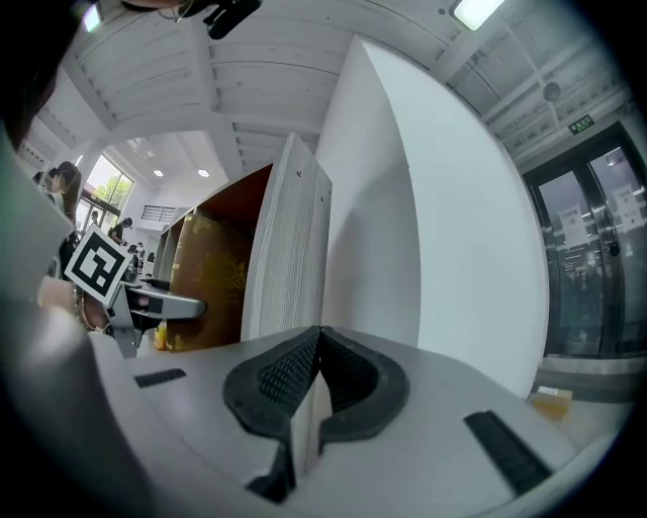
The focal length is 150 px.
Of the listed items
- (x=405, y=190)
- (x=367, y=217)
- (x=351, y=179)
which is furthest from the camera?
(x=351, y=179)

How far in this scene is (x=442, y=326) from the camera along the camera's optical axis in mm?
114

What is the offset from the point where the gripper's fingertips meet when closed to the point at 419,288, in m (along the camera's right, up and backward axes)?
(0.089, 0.023, -0.012)

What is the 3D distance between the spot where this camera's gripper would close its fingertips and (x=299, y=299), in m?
0.070

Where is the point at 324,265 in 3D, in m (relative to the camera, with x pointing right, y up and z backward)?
(0.000, -0.017, -0.231)

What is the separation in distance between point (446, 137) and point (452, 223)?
0.705 ft

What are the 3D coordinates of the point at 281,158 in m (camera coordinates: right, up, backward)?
(-0.047, 0.106, -0.149)

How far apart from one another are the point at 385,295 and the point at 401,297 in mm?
26

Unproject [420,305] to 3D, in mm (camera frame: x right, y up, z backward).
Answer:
(81, -43, -114)

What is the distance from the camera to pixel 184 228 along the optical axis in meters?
0.192

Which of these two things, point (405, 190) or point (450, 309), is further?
point (405, 190)

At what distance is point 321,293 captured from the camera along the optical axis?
0.731 ft

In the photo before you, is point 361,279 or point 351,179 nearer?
point 361,279

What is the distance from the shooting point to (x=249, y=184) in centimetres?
19.3

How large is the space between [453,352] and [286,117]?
75.51 inches

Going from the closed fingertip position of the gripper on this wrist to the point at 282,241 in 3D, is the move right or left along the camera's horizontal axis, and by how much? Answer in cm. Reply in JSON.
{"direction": "left", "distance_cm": 3.5}

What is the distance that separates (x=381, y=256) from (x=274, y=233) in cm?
12.7

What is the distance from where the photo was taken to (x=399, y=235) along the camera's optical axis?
15.3 centimetres

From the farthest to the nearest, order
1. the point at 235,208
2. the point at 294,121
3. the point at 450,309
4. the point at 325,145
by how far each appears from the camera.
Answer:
the point at 294,121 → the point at 325,145 → the point at 235,208 → the point at 450,309

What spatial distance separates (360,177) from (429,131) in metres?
0.151

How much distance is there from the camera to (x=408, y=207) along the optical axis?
0.468 feet

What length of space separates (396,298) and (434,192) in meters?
0.127

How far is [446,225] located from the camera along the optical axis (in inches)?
5.47

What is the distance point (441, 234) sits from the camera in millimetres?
134

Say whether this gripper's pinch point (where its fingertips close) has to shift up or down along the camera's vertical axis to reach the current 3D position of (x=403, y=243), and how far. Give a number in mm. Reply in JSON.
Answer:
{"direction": "up", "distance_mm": 64}

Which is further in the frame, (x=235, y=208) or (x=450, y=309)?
(x=235, y=208)

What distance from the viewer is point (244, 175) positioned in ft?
0.590
